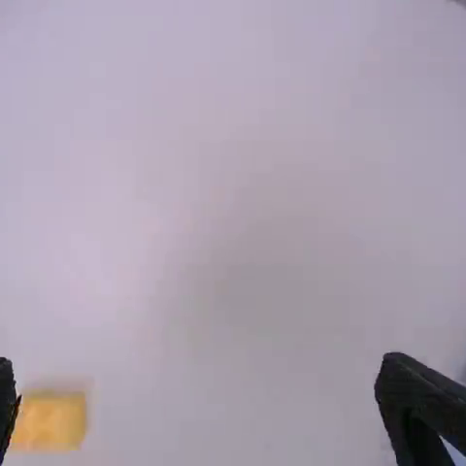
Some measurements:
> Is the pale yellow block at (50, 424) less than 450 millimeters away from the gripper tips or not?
yes
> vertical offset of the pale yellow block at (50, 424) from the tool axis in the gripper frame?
down 168 millimeters
